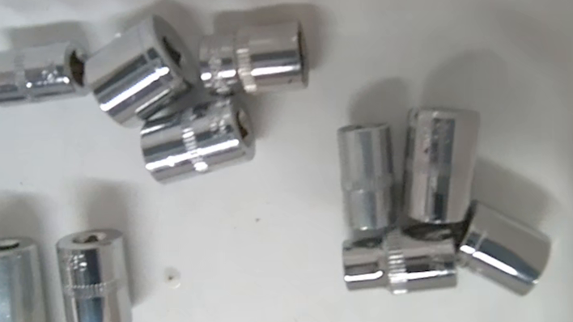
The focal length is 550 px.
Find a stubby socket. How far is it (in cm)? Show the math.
Location: (256, 57)
Endpoints: (200, 65), (304, 55)
Size in the image = sqrt((304 - 200)^2 + (65 - 55)^2) = 104 px
Physical size ≈ 2.6 cm
Distance from the camera = focal length * physical size / size in the image = 550 * 2.6 / 104 = 13.8 cm
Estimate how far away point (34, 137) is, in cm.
15.9
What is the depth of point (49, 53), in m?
0.14
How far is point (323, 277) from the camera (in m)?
0.16
